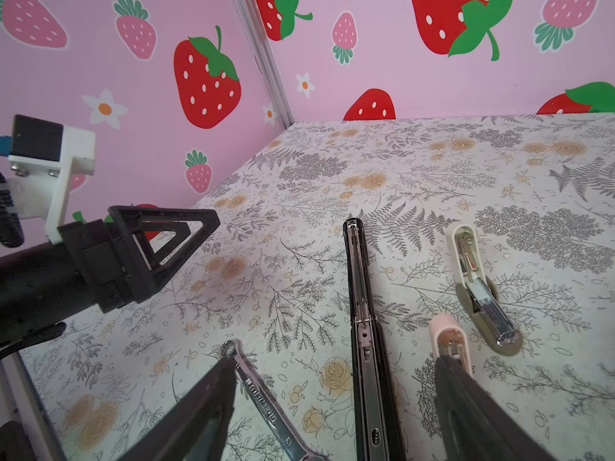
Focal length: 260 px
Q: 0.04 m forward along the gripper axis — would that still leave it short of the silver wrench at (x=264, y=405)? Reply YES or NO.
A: YES
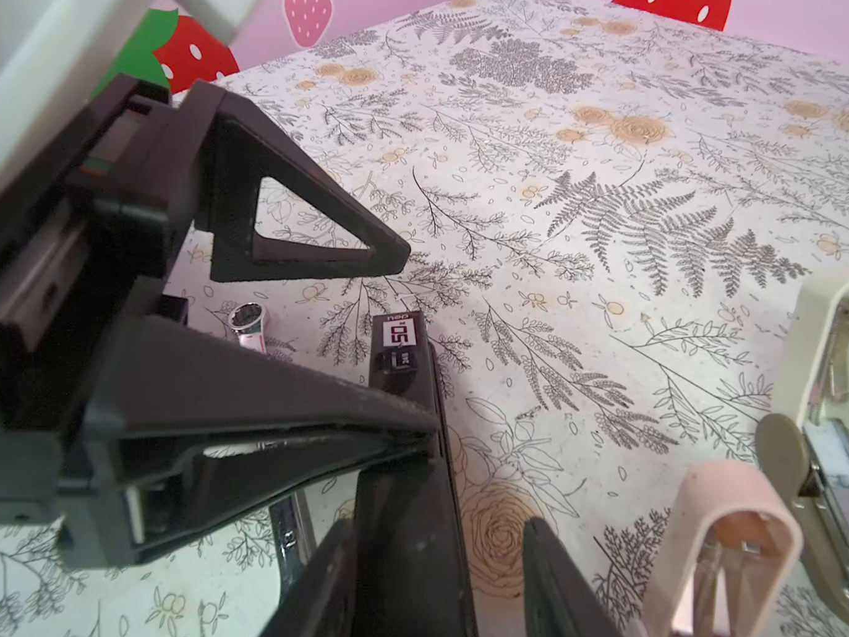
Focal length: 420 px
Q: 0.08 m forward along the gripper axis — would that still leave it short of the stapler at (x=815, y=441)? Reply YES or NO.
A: NO
